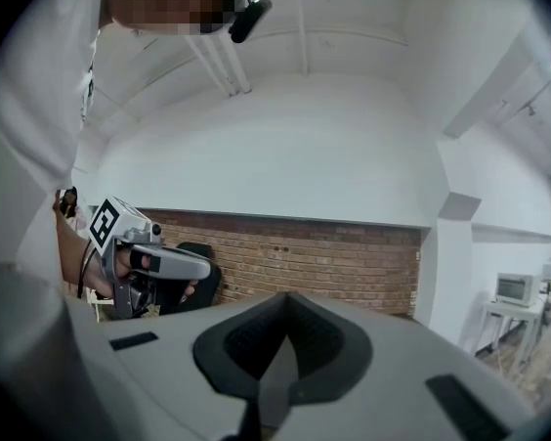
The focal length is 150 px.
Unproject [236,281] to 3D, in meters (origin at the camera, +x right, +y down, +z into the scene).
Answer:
(-0.311, 0.480, 1.112)

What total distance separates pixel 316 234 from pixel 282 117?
1.040 meters

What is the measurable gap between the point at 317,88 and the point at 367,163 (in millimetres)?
975

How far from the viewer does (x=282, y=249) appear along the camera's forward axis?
1080mm

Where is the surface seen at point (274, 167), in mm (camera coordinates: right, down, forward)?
(-13, -394, 1068)

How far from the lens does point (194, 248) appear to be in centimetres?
114.4

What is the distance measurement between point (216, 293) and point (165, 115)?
8.370ft

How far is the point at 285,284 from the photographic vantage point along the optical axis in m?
1.029

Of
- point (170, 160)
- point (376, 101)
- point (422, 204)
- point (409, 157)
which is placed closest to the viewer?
point (422, 204)

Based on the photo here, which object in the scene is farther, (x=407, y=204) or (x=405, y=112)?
(x=405, y=112)

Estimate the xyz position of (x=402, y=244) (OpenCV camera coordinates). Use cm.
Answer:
(95.6, 18.4, 88.0)

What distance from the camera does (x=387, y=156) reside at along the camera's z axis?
2.921 feet

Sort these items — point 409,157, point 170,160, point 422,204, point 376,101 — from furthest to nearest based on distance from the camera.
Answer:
point 170,160 → point 376,101 → point 409,157 → point 422,204

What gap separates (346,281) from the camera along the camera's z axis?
0.937 m

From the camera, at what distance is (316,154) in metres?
1.014

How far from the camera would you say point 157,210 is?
1465 millimetres

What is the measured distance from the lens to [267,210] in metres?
1.014

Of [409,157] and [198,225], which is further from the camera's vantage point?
[198,225]

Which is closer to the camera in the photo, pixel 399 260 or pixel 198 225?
pixel 399 260

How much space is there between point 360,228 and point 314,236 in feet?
1.141

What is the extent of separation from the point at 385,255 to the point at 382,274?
0.139 meters

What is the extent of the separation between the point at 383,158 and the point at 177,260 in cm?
128.6

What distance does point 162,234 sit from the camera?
138.4 cm
